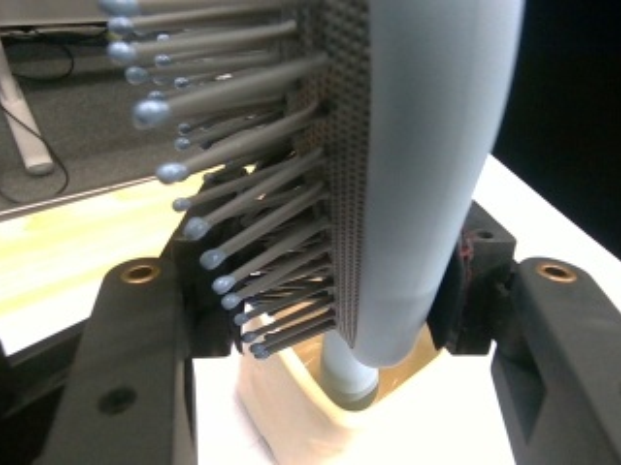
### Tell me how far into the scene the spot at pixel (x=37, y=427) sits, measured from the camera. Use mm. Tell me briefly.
About 64mm from the camera.

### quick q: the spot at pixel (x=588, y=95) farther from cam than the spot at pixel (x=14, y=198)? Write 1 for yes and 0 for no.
0

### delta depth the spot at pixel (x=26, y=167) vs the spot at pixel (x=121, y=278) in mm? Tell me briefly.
1087mm.

